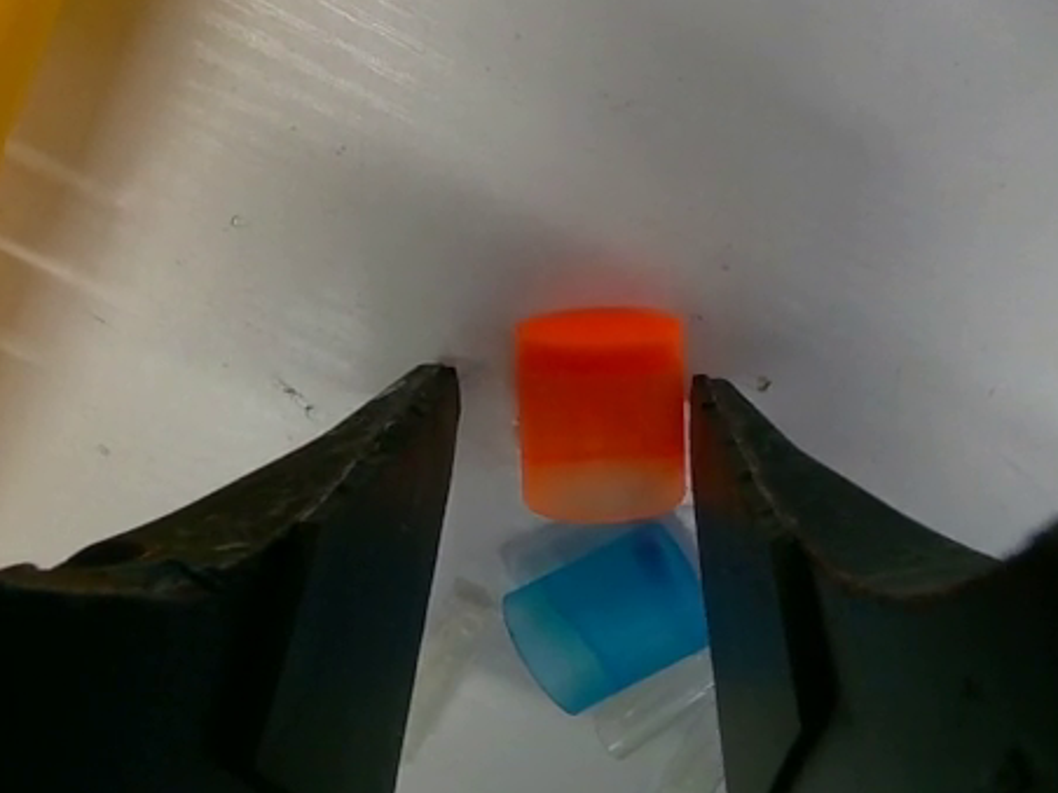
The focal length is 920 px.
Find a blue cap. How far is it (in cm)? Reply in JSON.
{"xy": [612, 618], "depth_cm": 15.9}
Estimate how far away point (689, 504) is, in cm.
16.3
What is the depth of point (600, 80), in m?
0.14
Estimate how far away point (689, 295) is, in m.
0.15
